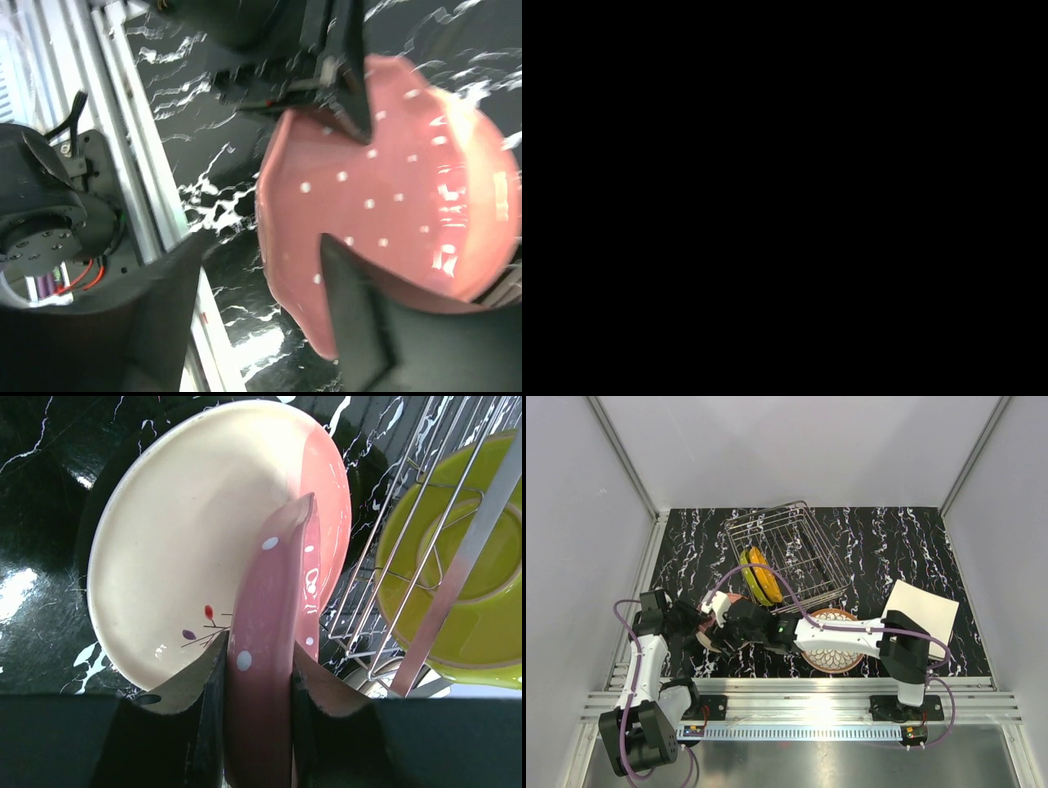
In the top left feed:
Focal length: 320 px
Query: Along the approach direction, how far must the gripper still advance to reach the aluminium rail at column 123, row 122, in millimetres? Just the number.
Result: 202
Query: To get my fingers lined up with the aluminium rail at column 123, row 122, which way and how far do I move sideways, in millimetres? Just the number. Count left as positive.
Result: +149
